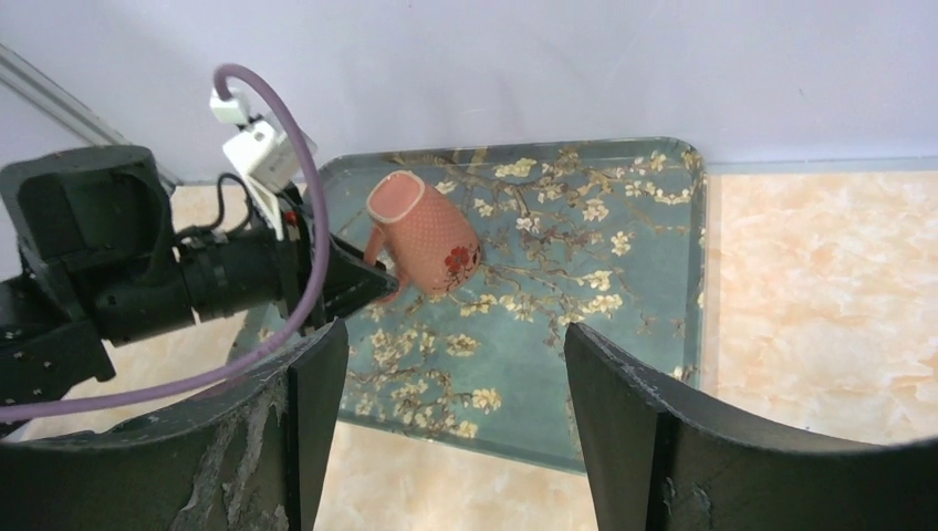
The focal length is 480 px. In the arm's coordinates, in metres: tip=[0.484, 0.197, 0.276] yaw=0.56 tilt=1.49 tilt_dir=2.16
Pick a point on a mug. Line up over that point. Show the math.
Mug: pixel (425, 232)
Where the gripper would land: (581, 486)
Error right in the picture ≈ -0.089 m
Error up in the picture ≈ 0.186 m
Picture right, in the arm's axes = (cos(yaw), sin(yaw)) = (cos(0.56), sin(0.56)) = (0.847, 0.531)
Picture up, in the arm's axes = (-sin(yaw), cos(yaw)) = (-0.531, 0.847)
Move = error right · picture right + error up · picture up = -0.089 · (0.847, 0.531) + 0.186 · (-0.531, 0.847) = (-0.174, 0.110) m
New position = tip + move = (0.484, 0.197) + (-0.174, 0.110) = (0.310, 0.307) m
Length of the move = √((-0.174)² + 0.110²) = 0.206 m
Lined up to begin with (within 0.02 m)? 0.206 ≥ 0.02, so no
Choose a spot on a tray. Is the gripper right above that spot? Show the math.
Tray: pixel (584, 209)
Where the gripper would land: (581, 486)
Error right in the picture ≈ 0.038 m
Error up in the picture ≈ 0.238 m
Picture right, in the arm's axes = (cos(yaw), sin(yaw)) = (cos(0.56), sin(0.56)) = (0.847, 0.531)
Picture up, in the arm's axes = (-sin(yaw), cos(yaw)) = (-0.531, 0.847)
Move = error right · picture right + error up · picture up = 0.038 · (0.847, 0.531) + 0.238 · (-0.531, 0.847) = (-0.094, 0.222) m
New position = tip + move = (0.484, 0.197) + (-0.094, 0.222) = (0.390, 0.419) m
Length of the move = √((-0.094)² + 0.222²) = 0.241 m
Lined up (within 0.02 m)? 0.241 ≥ 0.02, so no
